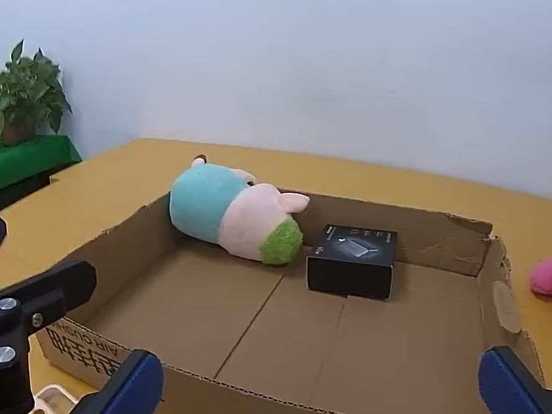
Looking at the gripper camera image, is the black box at column 350, row 259 wider than 15 cm? Yes or no?
No

Within the camera frame, is the cardboard box at column 288, row 372 situated up or down from the black box at column 350, row 259?
down

